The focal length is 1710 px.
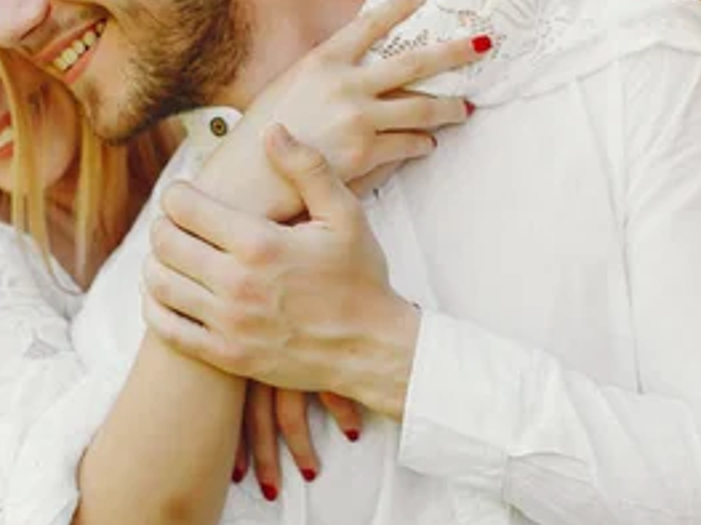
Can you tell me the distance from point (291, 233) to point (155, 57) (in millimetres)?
411

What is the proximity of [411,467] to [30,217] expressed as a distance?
94cm

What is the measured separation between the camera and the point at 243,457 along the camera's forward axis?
2.19 m

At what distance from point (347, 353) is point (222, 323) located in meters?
0.15

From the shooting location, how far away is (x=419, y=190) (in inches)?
85.7

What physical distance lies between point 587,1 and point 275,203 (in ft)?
1.60

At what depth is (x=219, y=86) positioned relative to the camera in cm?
236

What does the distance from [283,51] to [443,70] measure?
35 cm

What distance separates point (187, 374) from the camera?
2.03 m

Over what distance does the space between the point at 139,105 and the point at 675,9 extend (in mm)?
710

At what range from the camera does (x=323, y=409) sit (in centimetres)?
215

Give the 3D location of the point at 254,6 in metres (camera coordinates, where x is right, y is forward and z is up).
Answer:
(-0.13, 2.35, 0.35)

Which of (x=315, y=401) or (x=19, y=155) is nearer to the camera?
(x=315, y=401)

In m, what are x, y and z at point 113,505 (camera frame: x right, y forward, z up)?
(-0.28, 2.04, -0.29)

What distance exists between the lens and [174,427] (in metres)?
2.02

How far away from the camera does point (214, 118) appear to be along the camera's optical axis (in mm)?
2402

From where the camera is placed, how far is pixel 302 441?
2116mm

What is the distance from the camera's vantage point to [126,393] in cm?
207

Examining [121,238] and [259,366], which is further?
[121,238]

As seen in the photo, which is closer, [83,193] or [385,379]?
[385,379]

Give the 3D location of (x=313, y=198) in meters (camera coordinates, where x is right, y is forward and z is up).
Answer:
(-0.04, 2.00, 0.08)
